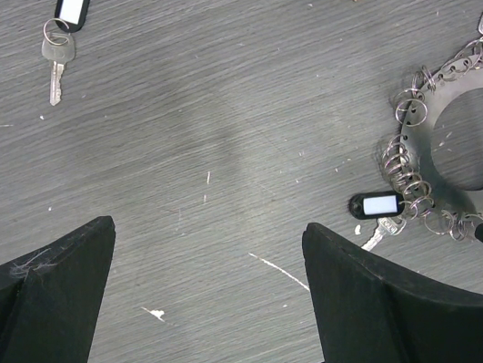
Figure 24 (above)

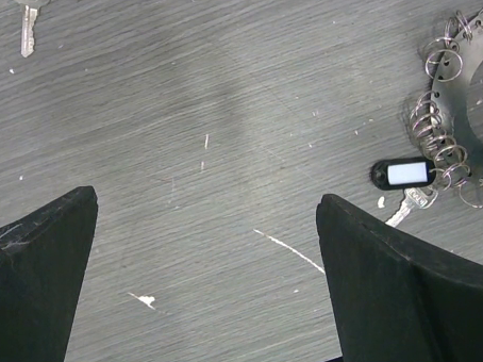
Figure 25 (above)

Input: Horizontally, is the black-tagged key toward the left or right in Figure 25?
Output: right
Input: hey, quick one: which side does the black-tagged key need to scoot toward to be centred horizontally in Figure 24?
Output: left
